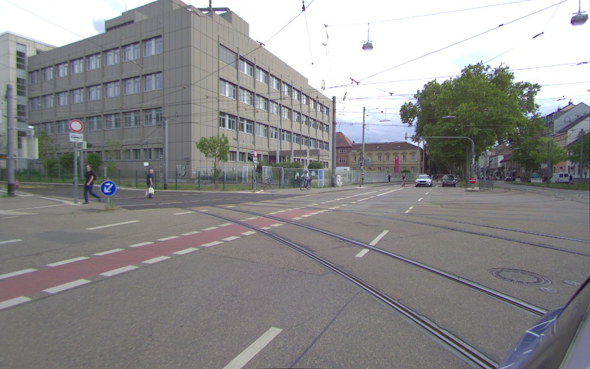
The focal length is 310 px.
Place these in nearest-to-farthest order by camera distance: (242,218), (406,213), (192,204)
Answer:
(242,218) < (406,213) < (192,204)

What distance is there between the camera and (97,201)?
603 inches

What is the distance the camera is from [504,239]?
7171 millimetres

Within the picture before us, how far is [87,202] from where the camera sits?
1474cm

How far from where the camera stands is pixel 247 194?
22.0 m

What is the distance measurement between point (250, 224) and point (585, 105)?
335ft

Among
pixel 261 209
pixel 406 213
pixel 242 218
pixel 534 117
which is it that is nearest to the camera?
pixel 242 218

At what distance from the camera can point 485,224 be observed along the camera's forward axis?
9.30 metres

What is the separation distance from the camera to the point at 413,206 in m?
13.9

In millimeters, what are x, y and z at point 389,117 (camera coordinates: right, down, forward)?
(12081, -7463, 37500)

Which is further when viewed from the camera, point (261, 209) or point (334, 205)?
point (334, 205)

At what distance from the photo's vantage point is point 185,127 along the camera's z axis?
38990 mm

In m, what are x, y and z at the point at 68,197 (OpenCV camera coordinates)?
(-13.00, 0.93, 17.81)

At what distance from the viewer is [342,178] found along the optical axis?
37194 mm

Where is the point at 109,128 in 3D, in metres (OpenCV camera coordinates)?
(-27.27, -7.57, 45.90)

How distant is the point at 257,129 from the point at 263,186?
25709 millimetres

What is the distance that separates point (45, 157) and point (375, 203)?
4613cm

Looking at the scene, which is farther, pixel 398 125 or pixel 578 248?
pixel 398 125

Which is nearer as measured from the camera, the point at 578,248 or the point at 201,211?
the point at 578,248

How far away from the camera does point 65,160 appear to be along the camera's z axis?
4664 cm

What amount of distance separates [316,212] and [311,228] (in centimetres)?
317

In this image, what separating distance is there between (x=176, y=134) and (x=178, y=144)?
138 centimetres

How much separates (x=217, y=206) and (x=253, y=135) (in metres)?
38.5
